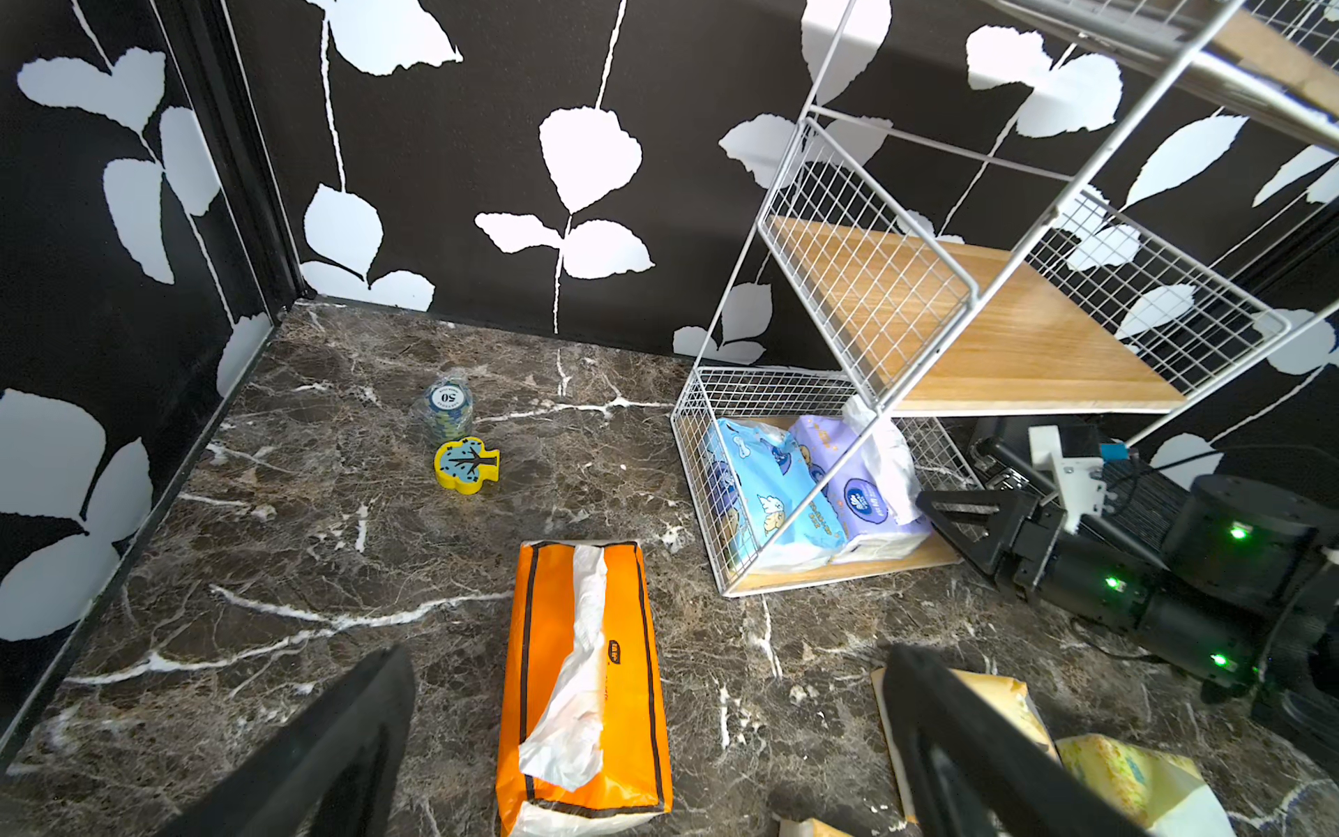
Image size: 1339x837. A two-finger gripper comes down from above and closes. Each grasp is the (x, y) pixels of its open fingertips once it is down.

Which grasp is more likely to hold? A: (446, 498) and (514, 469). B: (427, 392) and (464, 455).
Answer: B

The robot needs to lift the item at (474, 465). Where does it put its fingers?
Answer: [[423, 444], [483, 416]]

